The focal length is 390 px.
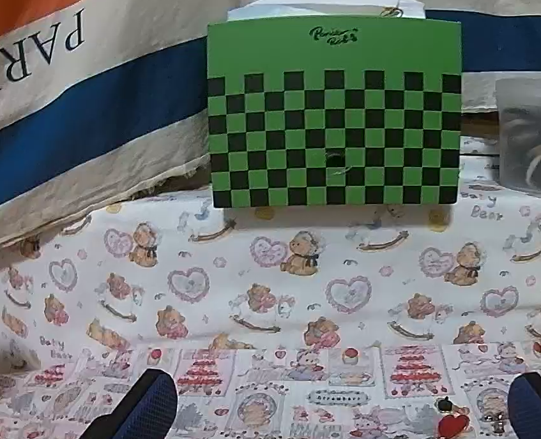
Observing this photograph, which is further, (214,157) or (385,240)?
(385,240)

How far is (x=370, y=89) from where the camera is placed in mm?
242

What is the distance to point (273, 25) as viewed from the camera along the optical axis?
24.0 cm

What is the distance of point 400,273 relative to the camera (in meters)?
0.295

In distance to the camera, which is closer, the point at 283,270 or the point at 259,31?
the point at 259,31

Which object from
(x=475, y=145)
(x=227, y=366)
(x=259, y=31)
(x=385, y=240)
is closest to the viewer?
(x=259, y=31)

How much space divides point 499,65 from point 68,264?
1.554ft

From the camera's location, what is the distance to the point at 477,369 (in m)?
0.268

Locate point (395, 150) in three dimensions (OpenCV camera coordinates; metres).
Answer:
(0.082, -0.047, 0.251)

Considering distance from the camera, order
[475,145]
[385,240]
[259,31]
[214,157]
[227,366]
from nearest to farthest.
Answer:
[259,31]
[214,157]
[385,240]
[227,366]
[475,145]

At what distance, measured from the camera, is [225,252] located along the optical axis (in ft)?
1.011

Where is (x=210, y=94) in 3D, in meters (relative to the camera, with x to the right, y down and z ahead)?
(-0.043, -0.085, 0.258)

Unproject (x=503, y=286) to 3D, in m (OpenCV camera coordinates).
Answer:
(0.194, 0.054, 0.283)

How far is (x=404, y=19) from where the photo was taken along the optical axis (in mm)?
226

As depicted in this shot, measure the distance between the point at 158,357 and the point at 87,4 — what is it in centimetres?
31.0

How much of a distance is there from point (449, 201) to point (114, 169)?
0.265 meters

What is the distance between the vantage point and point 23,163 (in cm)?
28.3

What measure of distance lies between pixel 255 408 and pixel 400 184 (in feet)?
0.616

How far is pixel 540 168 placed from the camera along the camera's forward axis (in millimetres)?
283

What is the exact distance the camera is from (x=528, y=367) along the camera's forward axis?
10.22 inches

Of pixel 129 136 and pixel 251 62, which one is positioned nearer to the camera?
pixel 251 62

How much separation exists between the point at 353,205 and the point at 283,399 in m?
0.153

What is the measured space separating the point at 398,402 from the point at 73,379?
291 mm
